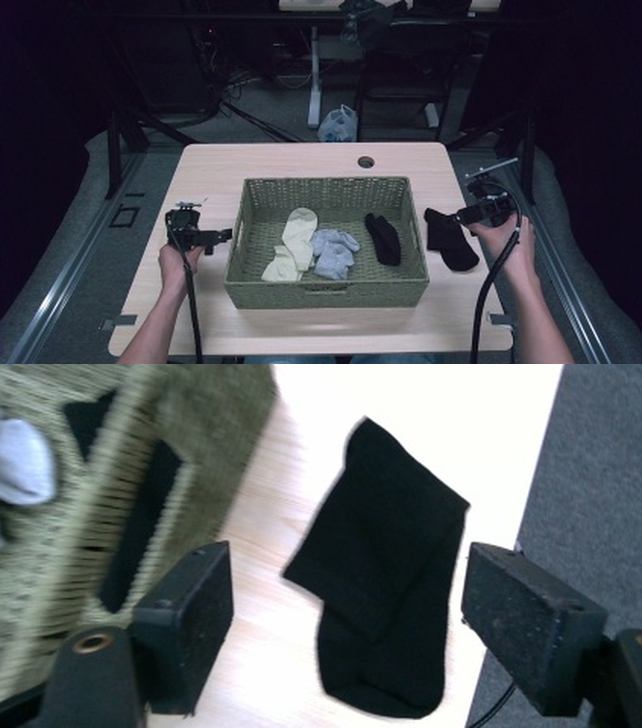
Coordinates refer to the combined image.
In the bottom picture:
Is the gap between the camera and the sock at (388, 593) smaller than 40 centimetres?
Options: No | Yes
Yes
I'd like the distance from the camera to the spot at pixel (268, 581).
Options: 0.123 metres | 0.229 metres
0.229 metres
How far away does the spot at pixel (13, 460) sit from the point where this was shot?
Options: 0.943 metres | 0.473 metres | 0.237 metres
0.237 metres
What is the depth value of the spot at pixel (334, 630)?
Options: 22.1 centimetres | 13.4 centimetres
22.1 centimetres
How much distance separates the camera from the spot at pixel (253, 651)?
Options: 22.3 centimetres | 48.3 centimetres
22.3 centimetres
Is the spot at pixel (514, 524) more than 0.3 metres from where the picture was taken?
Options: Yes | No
No
